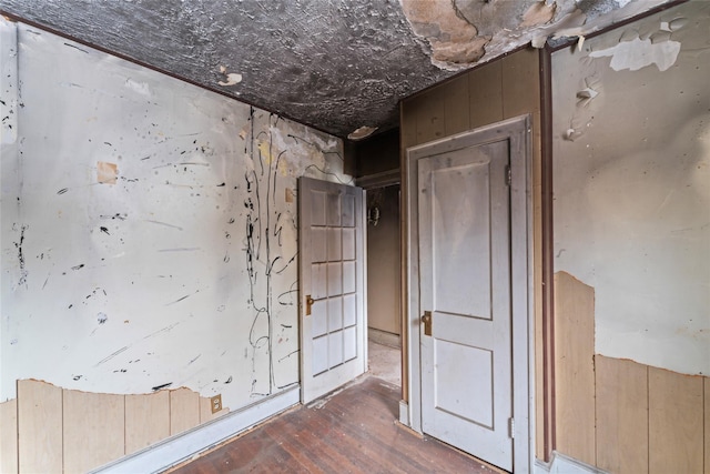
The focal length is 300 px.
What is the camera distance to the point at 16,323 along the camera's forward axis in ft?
4.66

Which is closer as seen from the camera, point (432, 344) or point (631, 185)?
point (631, 185)

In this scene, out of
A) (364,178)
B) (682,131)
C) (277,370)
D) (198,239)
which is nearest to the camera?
(682,131)

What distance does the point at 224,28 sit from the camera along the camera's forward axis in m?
1.50

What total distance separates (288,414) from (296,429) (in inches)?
8.7

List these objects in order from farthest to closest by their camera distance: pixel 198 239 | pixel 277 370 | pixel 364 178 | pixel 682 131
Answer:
pixel 364 178 > pixel 277 370 > pixel 198 239 > pixel 682 131

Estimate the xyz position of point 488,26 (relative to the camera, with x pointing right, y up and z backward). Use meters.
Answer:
(0.68, 1.07, -1.52)

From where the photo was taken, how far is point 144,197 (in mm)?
1809

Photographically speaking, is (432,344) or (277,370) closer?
(432,344)

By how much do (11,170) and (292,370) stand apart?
7.16 feet

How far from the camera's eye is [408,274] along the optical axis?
7.35ft

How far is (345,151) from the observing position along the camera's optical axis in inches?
123

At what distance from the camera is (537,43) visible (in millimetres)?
1631

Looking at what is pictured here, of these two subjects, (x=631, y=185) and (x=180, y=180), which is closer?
(x=631, y=185)

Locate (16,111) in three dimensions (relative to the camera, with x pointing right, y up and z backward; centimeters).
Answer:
(-162, 60, -143)

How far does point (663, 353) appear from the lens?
140 centimetres

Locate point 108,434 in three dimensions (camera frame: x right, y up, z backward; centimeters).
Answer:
(-137, -110, -166)

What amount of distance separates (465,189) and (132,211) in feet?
6.71

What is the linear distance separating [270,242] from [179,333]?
0.89 meters

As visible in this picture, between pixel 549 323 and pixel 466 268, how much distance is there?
1.75 ft

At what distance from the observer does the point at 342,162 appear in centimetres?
310

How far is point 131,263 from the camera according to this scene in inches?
68.9

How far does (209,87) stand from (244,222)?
0.97 metres
